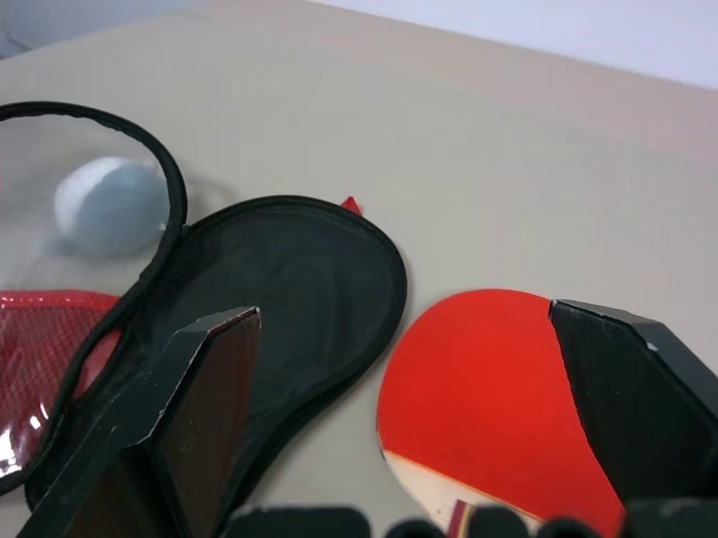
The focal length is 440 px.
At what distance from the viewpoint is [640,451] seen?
0.233 feet

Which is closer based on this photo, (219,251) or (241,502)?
(241,502)

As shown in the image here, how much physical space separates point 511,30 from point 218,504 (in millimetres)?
704

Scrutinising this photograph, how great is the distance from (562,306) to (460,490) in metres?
0.143

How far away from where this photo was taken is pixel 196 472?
6.6 centimetres

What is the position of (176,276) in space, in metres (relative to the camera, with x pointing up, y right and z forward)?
(-0.005, -0.123, 0.307)

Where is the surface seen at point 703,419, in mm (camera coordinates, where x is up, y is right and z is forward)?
(-21, 48, 59)

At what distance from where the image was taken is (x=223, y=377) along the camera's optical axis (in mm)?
78

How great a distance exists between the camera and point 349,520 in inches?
2.08

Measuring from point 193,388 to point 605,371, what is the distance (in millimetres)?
72

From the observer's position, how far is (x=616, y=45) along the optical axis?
0.548 meters

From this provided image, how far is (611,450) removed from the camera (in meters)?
0.078

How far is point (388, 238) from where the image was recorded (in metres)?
0.332

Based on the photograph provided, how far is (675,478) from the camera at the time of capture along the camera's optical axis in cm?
6.4

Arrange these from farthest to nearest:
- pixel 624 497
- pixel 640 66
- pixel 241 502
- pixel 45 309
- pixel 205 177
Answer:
pixel 640 66 > pixel 205 177 > pixel 45 309 > pixel 241 502 > pixel 624 497

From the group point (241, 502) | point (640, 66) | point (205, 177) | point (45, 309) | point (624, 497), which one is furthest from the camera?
point (640, 66)

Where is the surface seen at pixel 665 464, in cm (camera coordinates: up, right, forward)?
(-2.9, 4.7, 6.6)

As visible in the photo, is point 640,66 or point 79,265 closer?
point 79,265

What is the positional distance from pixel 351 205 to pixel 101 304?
7.69 inches

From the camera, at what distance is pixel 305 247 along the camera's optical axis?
327 millimetres

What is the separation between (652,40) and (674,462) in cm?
63.1
